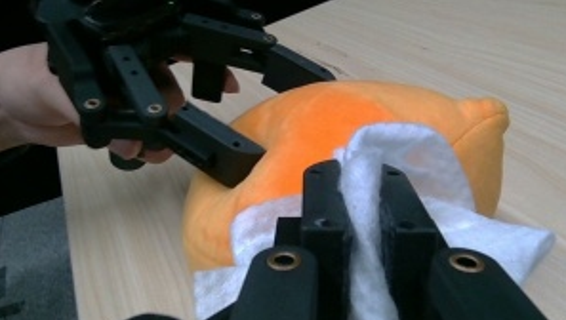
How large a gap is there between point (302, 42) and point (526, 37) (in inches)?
9.10

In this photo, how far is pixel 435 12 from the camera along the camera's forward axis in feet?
1.502

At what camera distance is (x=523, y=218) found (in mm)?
211

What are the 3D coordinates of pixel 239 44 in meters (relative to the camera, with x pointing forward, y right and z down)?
(0.215, -0.022, -0.059)

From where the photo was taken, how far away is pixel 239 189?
14.9cm

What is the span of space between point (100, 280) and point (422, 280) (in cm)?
22.9

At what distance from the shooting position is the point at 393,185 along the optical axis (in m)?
0.090

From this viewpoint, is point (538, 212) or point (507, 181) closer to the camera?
point (538, 212)

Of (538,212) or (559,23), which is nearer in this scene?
(538,212)

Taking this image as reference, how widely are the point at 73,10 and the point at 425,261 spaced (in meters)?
0.192

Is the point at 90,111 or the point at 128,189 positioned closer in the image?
the point at 90,111

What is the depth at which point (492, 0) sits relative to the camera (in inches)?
17.56

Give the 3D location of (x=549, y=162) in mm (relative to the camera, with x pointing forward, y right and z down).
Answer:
(237, 159, 2)

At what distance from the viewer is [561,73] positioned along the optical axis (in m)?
0.306

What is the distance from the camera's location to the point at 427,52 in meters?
0.385

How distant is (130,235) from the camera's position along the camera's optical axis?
279 mm

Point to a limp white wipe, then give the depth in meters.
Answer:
(401, 159), 0.107 meters

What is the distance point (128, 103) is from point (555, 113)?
0.267 meters
